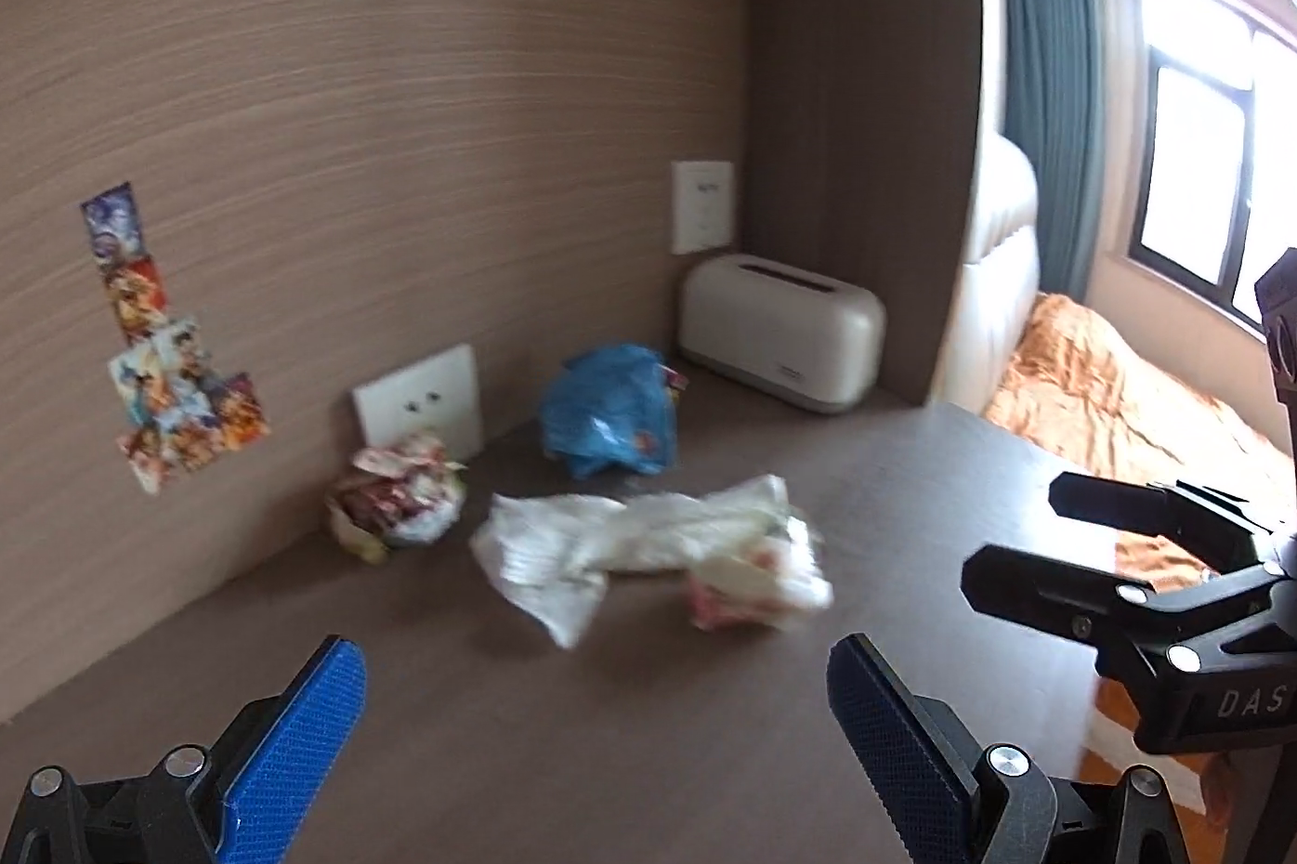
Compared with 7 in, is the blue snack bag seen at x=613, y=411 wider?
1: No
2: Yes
1: No

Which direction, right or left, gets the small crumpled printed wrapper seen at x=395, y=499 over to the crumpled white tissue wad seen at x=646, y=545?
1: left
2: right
2: right

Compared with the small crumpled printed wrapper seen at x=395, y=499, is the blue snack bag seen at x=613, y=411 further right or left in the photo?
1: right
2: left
1: right

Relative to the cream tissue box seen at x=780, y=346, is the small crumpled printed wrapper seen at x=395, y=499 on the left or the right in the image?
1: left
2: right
1: left

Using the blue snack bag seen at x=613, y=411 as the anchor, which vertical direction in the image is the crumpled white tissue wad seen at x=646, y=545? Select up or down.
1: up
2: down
2: down

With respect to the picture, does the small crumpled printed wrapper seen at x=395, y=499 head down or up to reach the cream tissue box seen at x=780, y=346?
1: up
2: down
1: up

